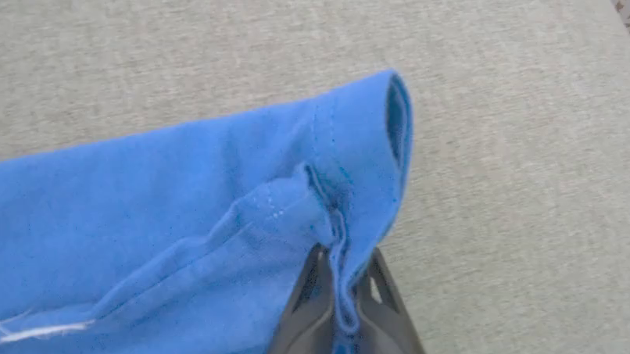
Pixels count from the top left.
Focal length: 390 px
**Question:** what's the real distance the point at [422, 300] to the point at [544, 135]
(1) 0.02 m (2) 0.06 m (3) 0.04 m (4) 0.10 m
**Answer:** 4

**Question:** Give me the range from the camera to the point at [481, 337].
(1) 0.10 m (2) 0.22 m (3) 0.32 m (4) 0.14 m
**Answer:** 4

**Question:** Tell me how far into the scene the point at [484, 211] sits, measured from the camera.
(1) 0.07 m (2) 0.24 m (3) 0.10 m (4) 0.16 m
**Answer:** 4

